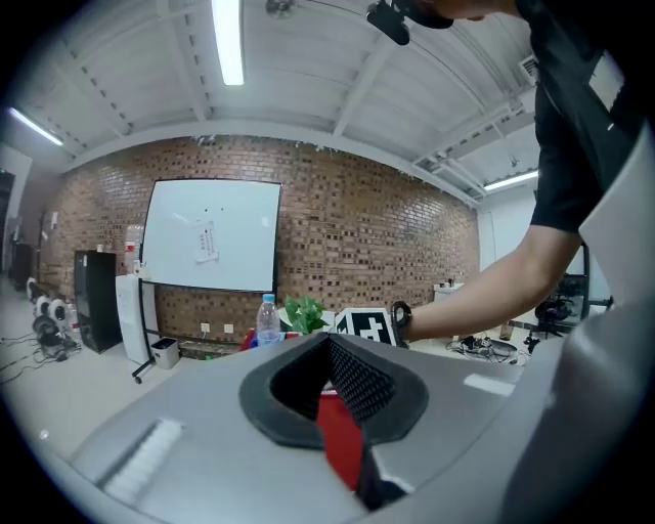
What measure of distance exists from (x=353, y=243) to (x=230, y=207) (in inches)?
50.04

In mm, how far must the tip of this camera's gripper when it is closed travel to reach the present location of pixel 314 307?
468

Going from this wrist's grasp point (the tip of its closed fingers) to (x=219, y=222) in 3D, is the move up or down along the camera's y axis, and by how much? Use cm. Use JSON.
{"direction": "up", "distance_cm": 34.8}

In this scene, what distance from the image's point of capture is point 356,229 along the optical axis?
1.747 m

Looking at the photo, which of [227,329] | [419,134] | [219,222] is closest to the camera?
[219,222]

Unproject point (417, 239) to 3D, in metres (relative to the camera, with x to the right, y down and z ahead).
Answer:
(1.283, -0.283, 2.017)

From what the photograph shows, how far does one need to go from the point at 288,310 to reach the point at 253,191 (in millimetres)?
1076

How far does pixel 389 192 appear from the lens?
6.278ft

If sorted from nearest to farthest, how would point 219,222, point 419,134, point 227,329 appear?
point 219,222 < point 227,329 < point 419,134

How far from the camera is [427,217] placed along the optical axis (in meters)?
2.105

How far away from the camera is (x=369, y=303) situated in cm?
177.1

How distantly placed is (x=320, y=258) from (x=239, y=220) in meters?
0.856

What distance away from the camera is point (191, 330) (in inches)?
47.87

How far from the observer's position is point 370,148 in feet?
6.009

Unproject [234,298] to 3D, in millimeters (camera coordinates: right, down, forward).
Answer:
(-914, 384, 1378)

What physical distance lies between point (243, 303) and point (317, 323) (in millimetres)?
1199

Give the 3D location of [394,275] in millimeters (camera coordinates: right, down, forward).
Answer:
(864, 207, 1882)

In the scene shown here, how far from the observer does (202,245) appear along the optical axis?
101.8 centimetres

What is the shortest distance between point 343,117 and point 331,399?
91.58 inches

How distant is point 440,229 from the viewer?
2.193 metres

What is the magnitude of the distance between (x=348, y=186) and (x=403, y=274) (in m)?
1.334

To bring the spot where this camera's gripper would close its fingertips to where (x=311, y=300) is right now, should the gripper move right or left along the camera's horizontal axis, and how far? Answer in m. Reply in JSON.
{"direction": "left", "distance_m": 0.069}

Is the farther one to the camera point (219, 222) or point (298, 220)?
point (298, 220)

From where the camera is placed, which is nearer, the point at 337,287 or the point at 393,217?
the point at 337,287

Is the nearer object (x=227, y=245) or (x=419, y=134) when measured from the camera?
(x=227, y=245)

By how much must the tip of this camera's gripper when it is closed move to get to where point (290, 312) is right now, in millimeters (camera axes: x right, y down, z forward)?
(-140, 136, 417)

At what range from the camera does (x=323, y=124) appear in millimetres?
1696
